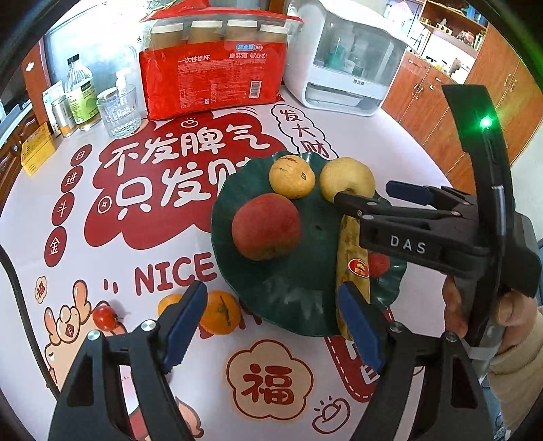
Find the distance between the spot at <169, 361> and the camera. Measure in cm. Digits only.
6.3

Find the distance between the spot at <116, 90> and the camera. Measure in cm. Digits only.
28.8

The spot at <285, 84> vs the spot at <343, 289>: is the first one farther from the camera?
Yes

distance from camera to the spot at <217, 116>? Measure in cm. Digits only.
35.1

